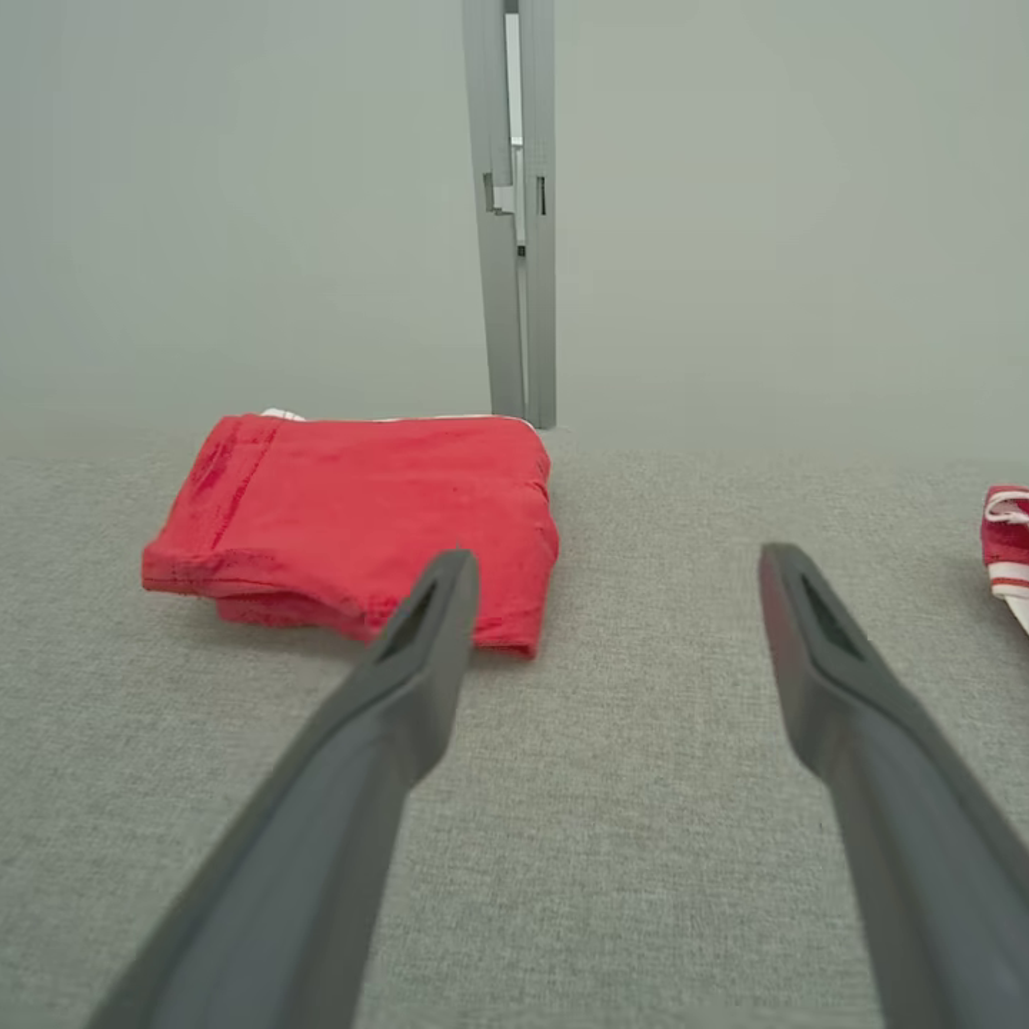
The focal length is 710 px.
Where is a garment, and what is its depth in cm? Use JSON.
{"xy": [323, 505], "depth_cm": 29.6}
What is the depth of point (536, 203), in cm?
70.0
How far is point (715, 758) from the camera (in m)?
0.244
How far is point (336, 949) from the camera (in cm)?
6.2
